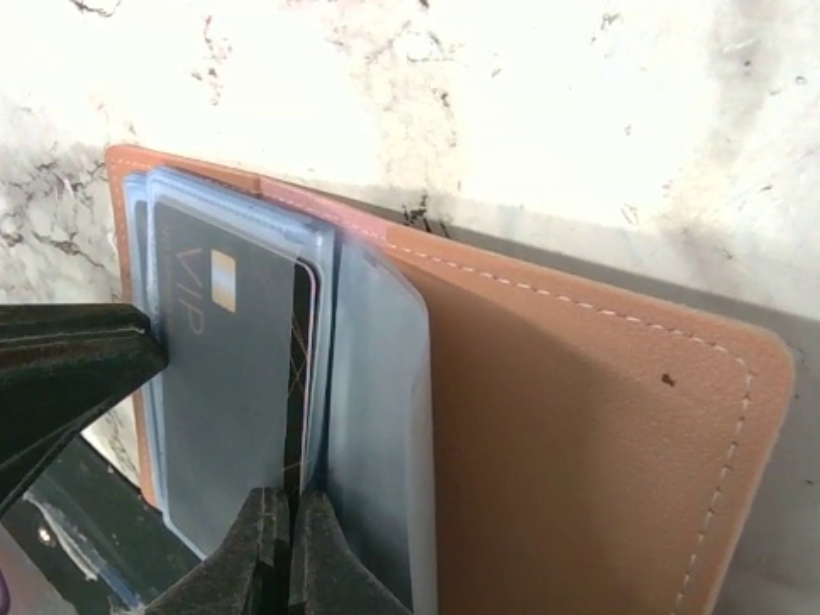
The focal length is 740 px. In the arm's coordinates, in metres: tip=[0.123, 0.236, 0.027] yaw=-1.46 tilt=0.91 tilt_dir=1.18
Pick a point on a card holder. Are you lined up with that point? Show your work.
Card holder: pixel (610, 393)
Where the gripper would land if lowered vertically: (351, 477)
Offset right in the image ≈ 0.056 m
Offset up in the image ≈ 0.042 m
Image right, in the arm's axes = (cos(yaw), sin(yaw)) = (cos(-1.46), sin(-1.46)) = (0.111, -0.994)
Image up, in the arm's axes = (-sin(yaw), cos(yaw)) = (0.994, 0.111)
Move = offset right × image right + offset up × image up = 0.056 × (0.111, -0.994) + 0.042 × (0.994, 0.111) = (0.048, -0.051) m
New position = tip + move = (0.123, 0.236) + (0.048, -0.051) = (0.171, 0.185) m
Length of the move = √(0.048² + (-0.051)²) = 0.070 m
Lined up (within 0.02 m)? 0.070 ≥ 0.02, so no
